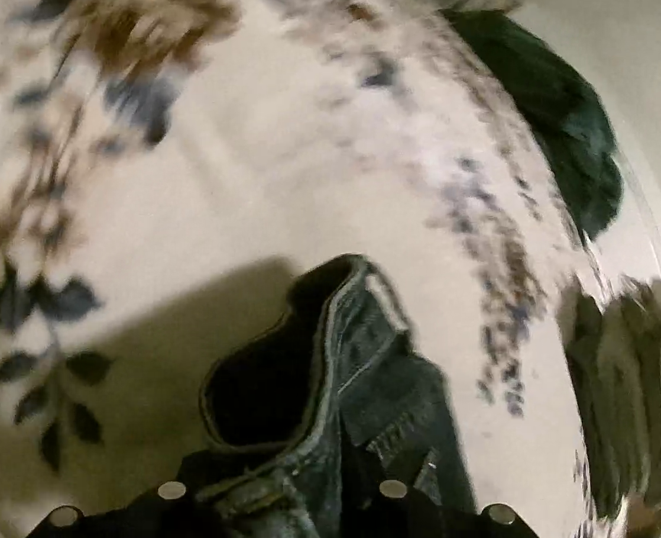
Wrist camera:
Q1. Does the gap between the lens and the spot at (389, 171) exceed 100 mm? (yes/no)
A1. yes

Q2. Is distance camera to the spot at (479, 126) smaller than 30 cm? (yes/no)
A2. no

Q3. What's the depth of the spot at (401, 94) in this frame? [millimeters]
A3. It's roughly 339 mm from the lens.

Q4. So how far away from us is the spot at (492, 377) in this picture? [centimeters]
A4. Its depth is about 24.1 cm.

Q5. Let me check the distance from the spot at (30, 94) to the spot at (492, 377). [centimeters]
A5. Roughly 35.4 cm.

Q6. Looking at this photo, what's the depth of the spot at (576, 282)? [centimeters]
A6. I'd say 55.9 cm.

